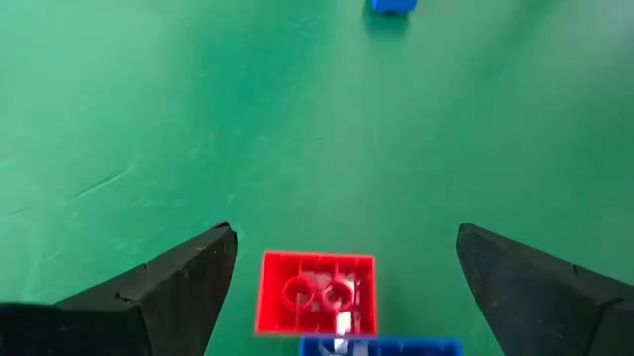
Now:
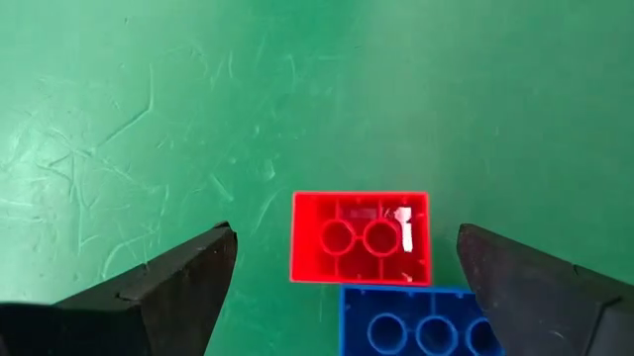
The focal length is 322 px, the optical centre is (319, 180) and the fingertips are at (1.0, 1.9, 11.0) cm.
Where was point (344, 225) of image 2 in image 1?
[305, 283]
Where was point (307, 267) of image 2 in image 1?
[272, 319]
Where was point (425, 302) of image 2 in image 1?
[373, 352]
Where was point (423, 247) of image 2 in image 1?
[371, 304]
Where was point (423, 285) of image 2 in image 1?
[372, 336]
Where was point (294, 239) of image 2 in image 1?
[262, 293]
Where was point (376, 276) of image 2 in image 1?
[332, 328]
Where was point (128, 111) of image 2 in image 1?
[104, 170]
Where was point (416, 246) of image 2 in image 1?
[364, 304]
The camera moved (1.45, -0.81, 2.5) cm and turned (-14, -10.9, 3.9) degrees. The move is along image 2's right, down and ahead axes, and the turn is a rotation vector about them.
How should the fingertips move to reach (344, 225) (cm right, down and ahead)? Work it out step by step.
Same point in image 1: (305, 283)
Lens distortion: small
With the camera's turn undone = (305, 283) rotated by (14, 10.9, -3.9) degrees = (370, 200)
Shift in x = 370 - 344 = 26 px
Pixels from centre = 370 - 319 = 51 px
Depth = (focal length * move right - pixels from centre * move ahead) / shift = (322 * 1.45 - 51 * 2.5) / 26 = (466.9 - 127.5) / 26 = 339.4 / 26 = 13.1 cm
Right of the camera = (x - centre x) * depth / focal length = (344 - 319) * 13.1 / 322 = 1.0 cm
Down from the camera = (y - centre y) * depth / focal length = (225 - 180) * 13.1 / 322 = 1.8 cm
From the fingertips = (right, down, depth) - fingertips = (1.0, 1.8, 13.1) - (1.0, 1.9, 11.0) = (0.0, -0.1, 2.1) cm
Would the fingertips close on that exact spot? no
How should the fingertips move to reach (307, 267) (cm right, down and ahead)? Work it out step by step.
Same point in image 1: (272, 319)
Lens distortion: small
With the camera's turn undone = (272, 319) rotated by (14, 10.9, -3.9) degrees = (341, 233)
Shift in x = 341 - 307 = 34 px
Pixels from centre = 341 - 319 = 22 px
Depth = (focal length * move right - pixels from centre * move ahead) / shift = (322 * 1.45 - 22 * 2.5) / 34 = (466.9 - 55) / 34 = 411.9 / 34 = 12.1 cm
Right of the camera = (x - centre x) * depth / focal length = (307 - 319) * 12.1 / 322 = -0.5 cm
Down from the camera = (y - centre y) * depth / focal length = (267 - 180) * 12.1 / 322 = 3.3 cm
From the fingertips = (right, down, depth) - fingertips = (-0.5, 3.3, 12.1) - (1.0, 1.9, 11.0) = (-1.5, 1.4, 1.1) cm
Would the fingertips close on that exact spot? maybe
